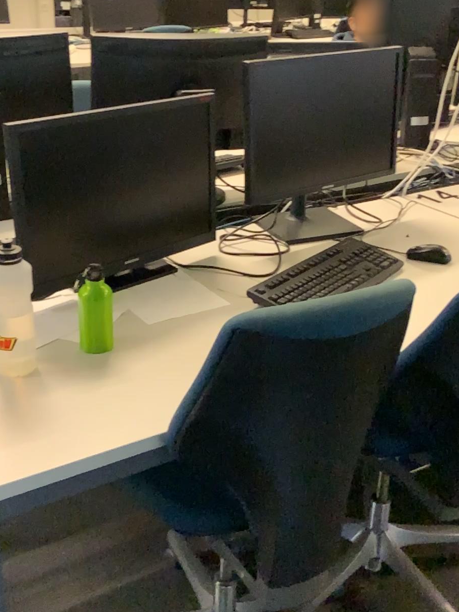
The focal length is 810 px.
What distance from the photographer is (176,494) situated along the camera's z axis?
1.52 m

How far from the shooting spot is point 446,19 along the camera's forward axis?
111 inches

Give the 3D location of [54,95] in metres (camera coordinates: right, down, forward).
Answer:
(-0.50, -0.60, 2.28)

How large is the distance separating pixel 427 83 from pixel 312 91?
100 centimetres

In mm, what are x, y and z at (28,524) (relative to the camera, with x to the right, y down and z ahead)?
(-540, 585, 2193)

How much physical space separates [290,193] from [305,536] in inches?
40.1

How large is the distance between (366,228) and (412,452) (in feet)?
2.46

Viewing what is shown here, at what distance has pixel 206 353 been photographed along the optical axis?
1.20 meters

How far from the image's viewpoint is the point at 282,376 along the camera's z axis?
120 cm

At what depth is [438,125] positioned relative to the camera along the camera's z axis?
8.13 feet

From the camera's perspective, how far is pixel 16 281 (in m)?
1.43

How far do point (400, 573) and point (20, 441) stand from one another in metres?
1.10

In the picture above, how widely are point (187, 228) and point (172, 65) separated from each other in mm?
595

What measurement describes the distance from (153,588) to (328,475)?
790mm

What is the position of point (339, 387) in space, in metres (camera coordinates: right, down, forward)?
(0.17, 0.13, 1.27)

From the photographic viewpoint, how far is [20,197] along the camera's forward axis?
5.38 feet

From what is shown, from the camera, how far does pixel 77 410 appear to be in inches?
54.2

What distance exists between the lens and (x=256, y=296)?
5.28 feet
